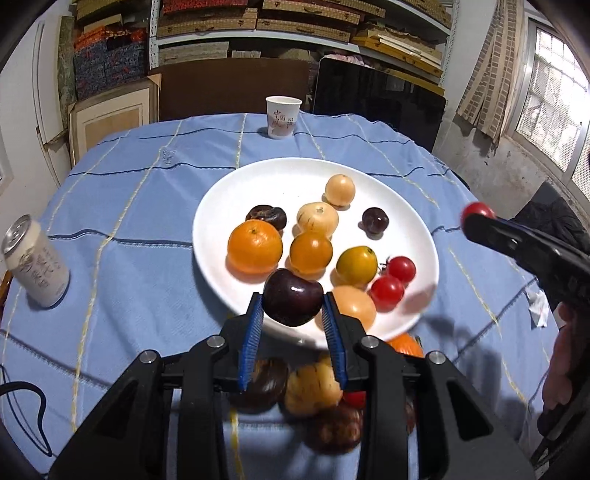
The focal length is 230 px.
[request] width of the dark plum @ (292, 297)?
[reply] about 3.1 cm
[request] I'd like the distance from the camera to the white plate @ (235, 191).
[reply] about 25.3 cm
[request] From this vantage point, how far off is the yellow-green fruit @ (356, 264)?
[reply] about 18.1 cm
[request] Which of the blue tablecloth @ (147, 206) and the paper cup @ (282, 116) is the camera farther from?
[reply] the paper cup
